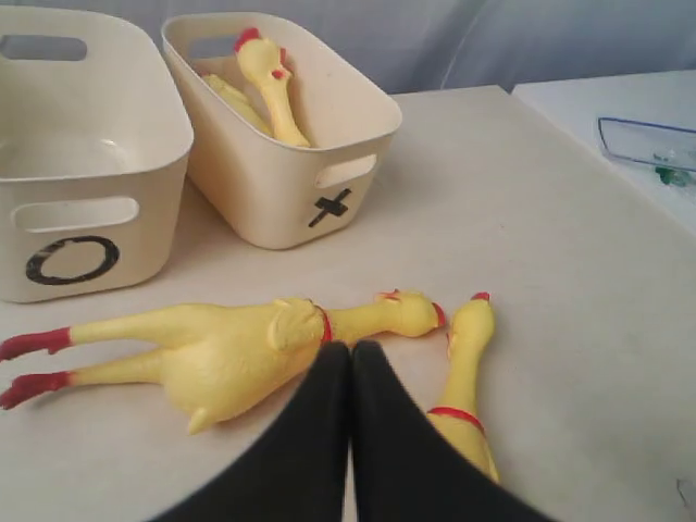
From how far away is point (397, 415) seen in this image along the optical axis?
0.280 feet

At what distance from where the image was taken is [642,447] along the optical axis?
1.656 ft

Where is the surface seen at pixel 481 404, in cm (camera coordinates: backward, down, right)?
(-49.0, 15.3, 12.2)

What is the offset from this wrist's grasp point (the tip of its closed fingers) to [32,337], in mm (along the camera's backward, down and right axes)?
(-215, 31, -196)

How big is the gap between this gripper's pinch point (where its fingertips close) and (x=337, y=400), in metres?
0.029

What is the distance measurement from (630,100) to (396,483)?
1.219 meters

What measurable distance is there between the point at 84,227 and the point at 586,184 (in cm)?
71.5

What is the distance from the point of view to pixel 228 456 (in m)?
0.399

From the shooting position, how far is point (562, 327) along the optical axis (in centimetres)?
58.8

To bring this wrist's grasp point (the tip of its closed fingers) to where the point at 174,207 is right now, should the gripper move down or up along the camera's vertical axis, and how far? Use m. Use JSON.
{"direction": "up", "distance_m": 0.056}

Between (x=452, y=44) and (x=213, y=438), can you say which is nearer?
(x=213, y=438)

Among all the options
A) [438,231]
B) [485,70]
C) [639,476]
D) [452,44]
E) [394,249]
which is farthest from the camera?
[485,70]

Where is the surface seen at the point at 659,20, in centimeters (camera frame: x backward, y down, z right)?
(-134.0, -53.6, 77.6)

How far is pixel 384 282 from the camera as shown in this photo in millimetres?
566

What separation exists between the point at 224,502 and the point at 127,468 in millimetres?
366

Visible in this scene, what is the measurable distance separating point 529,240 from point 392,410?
0.643 metres

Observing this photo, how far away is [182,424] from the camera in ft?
1.331

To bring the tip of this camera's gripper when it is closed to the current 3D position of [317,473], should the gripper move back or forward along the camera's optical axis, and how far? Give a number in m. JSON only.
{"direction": "back", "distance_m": 0.051}

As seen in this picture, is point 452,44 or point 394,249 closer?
point 394,249

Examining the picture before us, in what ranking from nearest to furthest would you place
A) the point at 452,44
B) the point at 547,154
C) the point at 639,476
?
the point at 639,476, the point at 547,154, the point at 452,44

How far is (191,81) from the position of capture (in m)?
0.498

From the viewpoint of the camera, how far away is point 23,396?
0.360m

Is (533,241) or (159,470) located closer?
(159,470)

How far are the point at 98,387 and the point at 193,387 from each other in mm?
94

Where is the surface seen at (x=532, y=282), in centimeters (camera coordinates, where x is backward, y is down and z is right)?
(-62.9, 5.4, 21.7)

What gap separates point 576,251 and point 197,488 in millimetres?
537

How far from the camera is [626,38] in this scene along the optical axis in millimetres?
1328
